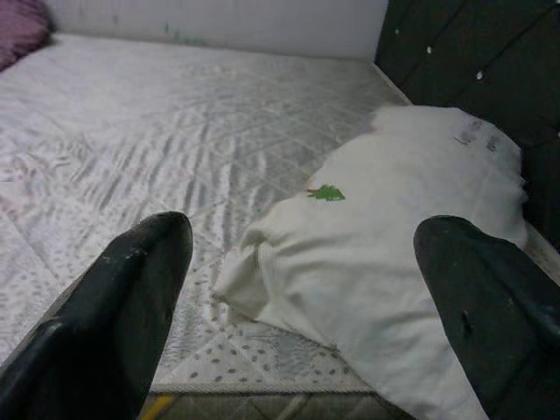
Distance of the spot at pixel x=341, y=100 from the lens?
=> 111.5 cm
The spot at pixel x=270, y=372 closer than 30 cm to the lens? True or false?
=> False
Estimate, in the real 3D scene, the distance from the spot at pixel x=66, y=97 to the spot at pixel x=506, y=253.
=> 108.8 cm
